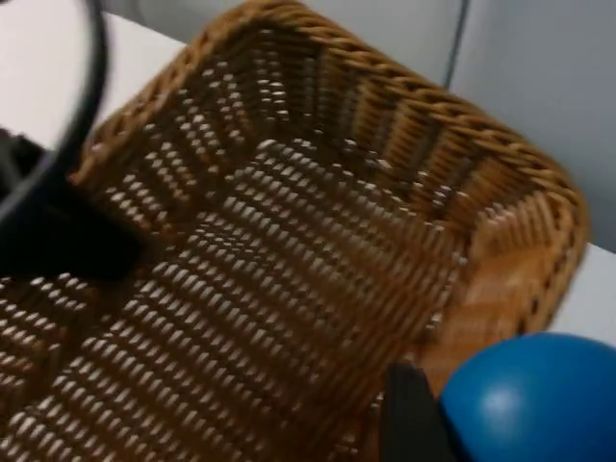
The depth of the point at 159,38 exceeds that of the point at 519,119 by 4 in.
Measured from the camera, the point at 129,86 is 24 in away.
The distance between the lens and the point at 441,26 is 20 in.
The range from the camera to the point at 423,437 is 3 in.
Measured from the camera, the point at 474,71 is 21 in away.
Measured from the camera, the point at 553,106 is 20 in away.
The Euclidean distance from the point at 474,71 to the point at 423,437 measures 20 in.
